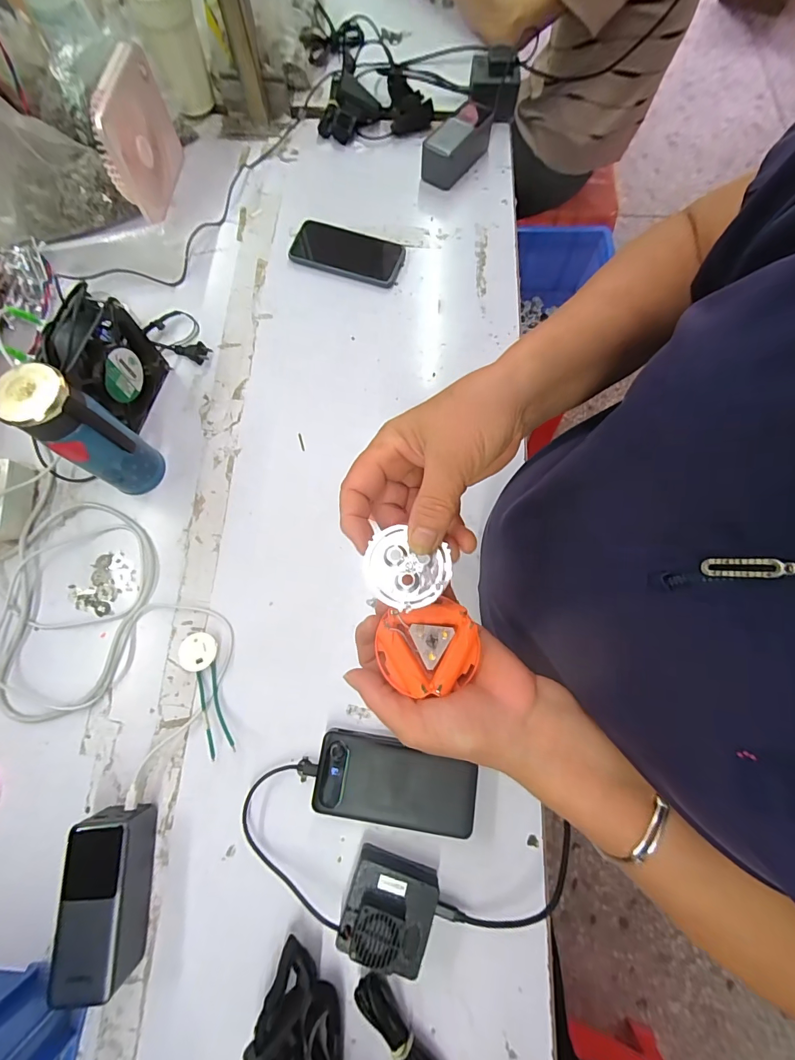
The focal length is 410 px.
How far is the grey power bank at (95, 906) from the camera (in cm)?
37.1
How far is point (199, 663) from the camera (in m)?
0.418
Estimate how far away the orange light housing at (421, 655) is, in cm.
25.3
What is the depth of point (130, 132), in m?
0.556
